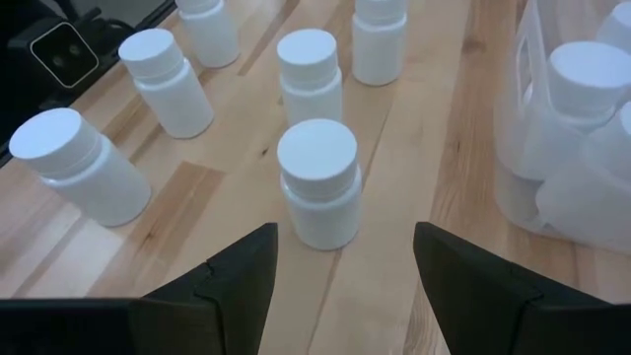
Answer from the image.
How big is the sideways gap from the hand to the bottle cap located at (55, 141), and which way? -> 14.1 centimetres to the left
Based on the wrist camera, what up or down move of the end effector aligns it with the bottle cap located at (55, 141)? -> 1.8 centimetres up
